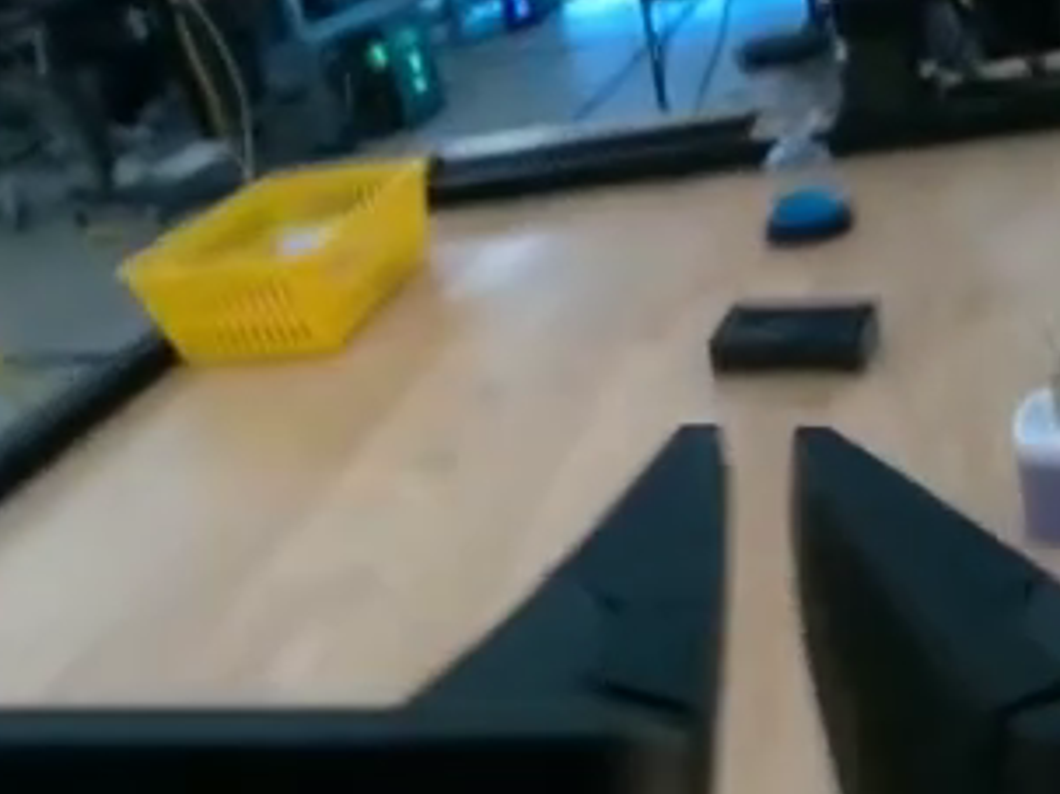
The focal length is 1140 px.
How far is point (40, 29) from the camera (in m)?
3.722
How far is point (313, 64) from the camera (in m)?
4.139
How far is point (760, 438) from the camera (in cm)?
39.6
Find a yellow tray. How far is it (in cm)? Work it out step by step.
Pixel: (264, 278)
Endpoints: (124, 280), (424, 251)
Apparent size = sqrt((424 - 124)^2 + (280 - 251)^2) = 301 px
True size ≈ 15.6 cm
Depth = focal length * true size / apparent size = 1140 * 15.6 / 301 = 59.1 cm
